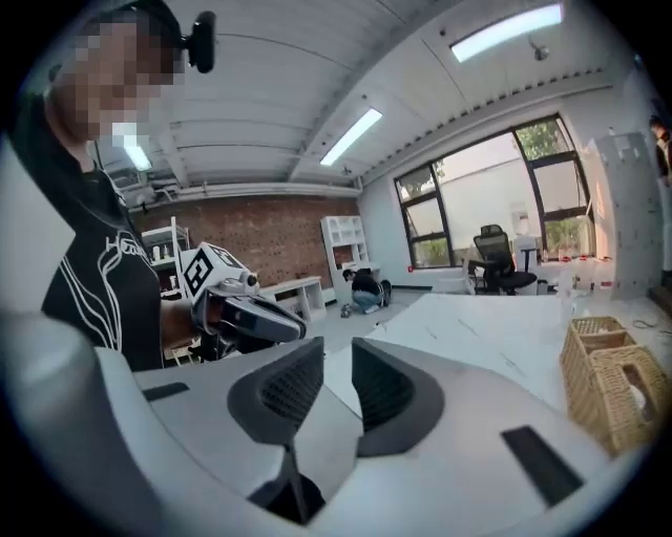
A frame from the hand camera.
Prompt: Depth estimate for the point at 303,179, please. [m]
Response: The depth is 3.381 meters.

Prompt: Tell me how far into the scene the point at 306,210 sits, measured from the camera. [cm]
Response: Roughly 345.2 centimeters.

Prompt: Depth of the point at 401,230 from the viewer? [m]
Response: Around 3.419 meters.

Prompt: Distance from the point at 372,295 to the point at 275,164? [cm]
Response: I'd say 302.0 centimeters.

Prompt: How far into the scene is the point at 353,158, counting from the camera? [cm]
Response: 295.4 centimeters from the camera.

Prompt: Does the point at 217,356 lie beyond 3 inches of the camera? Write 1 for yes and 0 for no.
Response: 1

